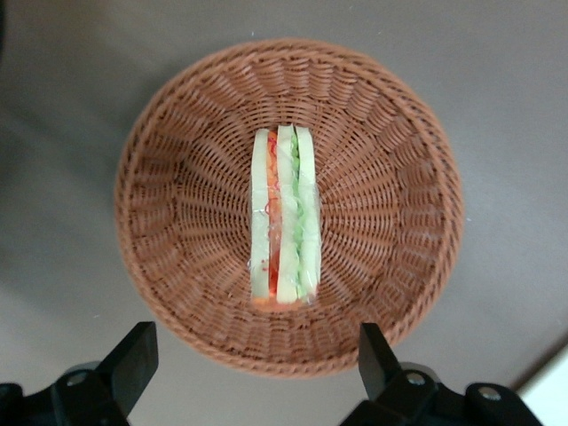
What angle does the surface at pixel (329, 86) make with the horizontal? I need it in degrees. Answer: 62
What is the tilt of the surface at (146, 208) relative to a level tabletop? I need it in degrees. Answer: 58
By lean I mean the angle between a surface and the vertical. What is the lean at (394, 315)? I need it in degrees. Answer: 22
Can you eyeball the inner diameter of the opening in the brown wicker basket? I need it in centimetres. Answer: 27
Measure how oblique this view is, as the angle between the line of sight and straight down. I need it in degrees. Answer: 13
